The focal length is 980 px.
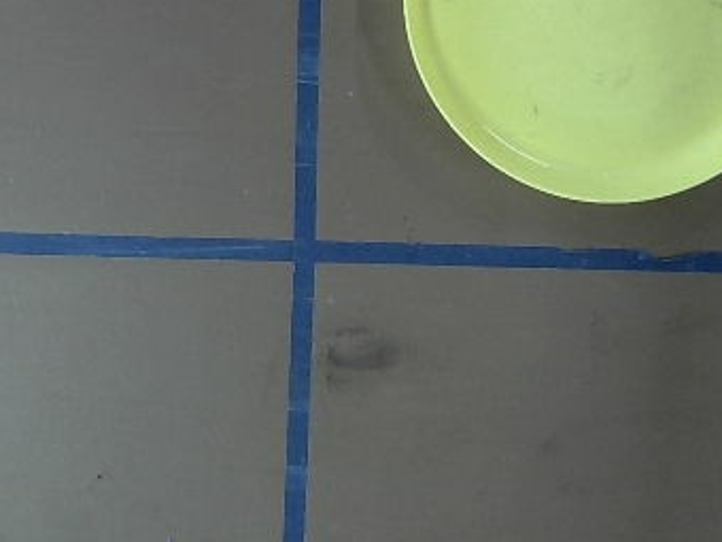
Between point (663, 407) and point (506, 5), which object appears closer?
point (506, 5)

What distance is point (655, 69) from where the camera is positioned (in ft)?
1.44

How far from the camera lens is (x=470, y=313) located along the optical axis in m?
0.46

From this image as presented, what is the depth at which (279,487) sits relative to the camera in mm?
465

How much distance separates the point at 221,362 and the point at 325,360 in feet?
0.16

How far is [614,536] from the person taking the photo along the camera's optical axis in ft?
1.56

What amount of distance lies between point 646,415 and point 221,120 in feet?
0.79

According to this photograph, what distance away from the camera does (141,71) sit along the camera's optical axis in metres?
0.43

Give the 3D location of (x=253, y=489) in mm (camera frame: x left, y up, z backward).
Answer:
(51, -103, -465)

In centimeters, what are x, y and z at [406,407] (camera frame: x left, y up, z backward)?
(-2.1, -6.3, -46.2)

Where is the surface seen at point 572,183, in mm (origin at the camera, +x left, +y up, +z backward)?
(-93, 39, -437)

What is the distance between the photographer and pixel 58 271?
0.45 meters

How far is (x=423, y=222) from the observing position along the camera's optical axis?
0.45m

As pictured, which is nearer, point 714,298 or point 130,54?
point 130,54

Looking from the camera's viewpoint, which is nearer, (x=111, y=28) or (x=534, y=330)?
(x=111, y=28)

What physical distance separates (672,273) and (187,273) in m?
0.22

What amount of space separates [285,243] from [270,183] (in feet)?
0.09

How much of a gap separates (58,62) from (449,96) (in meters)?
0.17

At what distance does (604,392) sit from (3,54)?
315 mm

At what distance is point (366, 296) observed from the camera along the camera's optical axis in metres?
0.45

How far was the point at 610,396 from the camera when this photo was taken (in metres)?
0.47
